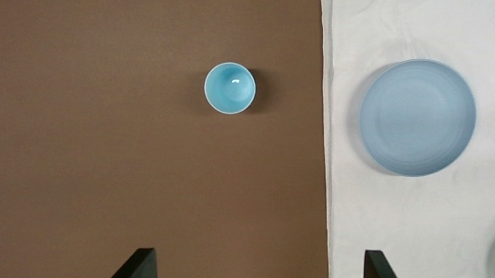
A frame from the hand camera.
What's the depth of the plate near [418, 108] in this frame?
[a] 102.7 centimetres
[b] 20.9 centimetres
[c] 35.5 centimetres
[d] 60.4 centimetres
d

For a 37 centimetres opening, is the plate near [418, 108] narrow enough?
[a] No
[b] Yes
b

